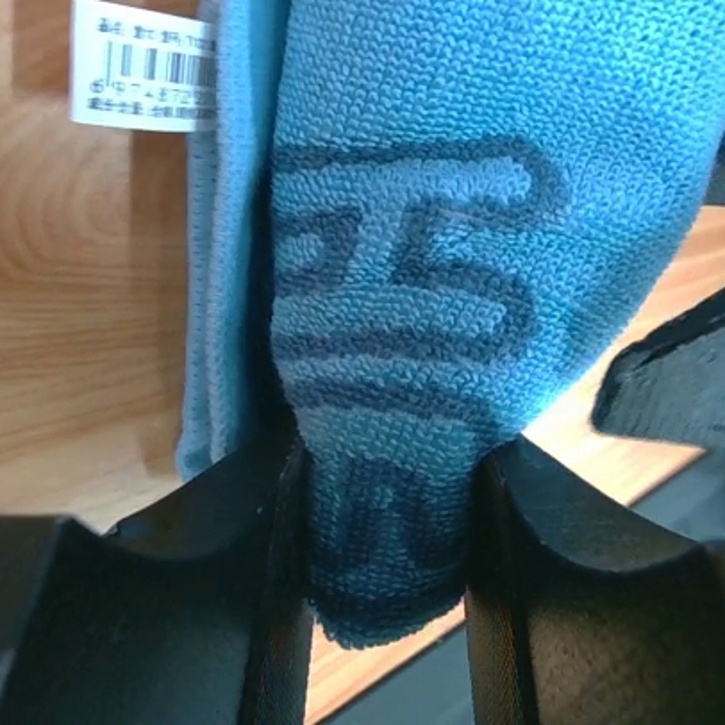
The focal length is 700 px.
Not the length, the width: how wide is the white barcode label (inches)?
I'd put it at 0.8 inches.
